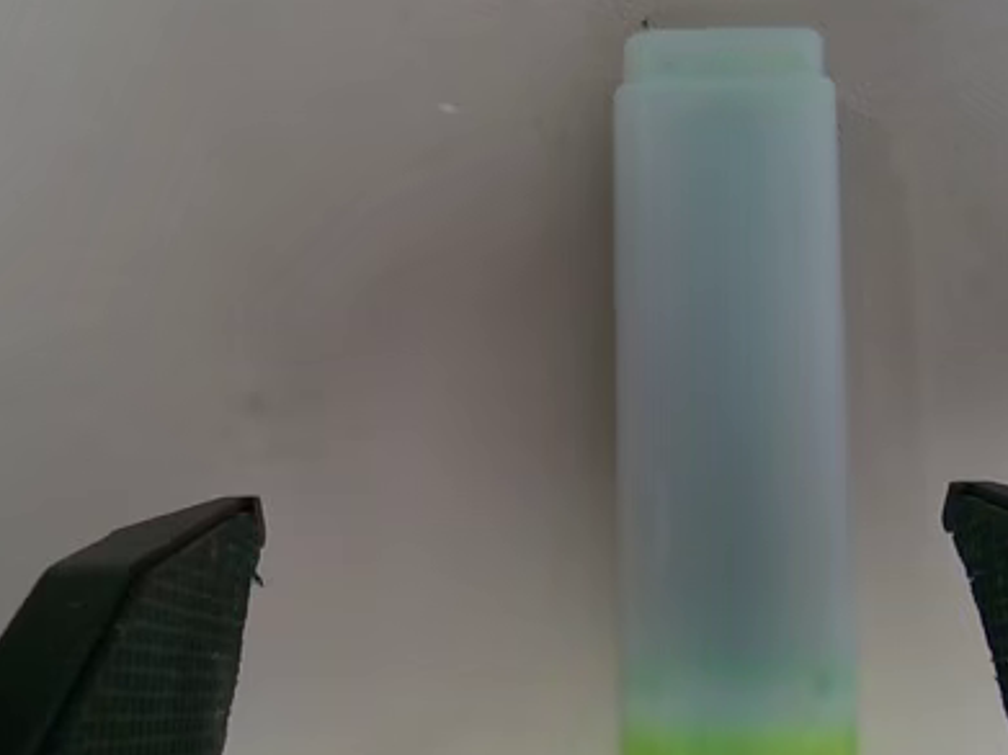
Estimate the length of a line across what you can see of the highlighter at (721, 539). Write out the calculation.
True span ~ 2.4 cm
Edges: (620, 541), (847, 538)
Apparent span = sqrt((847 - 620)**2 + (541 - 538)**2) = 227 px
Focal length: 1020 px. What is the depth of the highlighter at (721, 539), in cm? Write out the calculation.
Depth = focal length * true span / apparent span = 1020 * 2.4 / 227 = 10.8 cm
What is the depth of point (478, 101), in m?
0.119
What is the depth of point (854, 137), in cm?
11.5
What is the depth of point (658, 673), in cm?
10.7
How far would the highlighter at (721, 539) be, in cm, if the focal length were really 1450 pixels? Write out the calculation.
Depth = focal length * true span / apparent span = 1450 * 2.4 / 227 = 15.3 cm
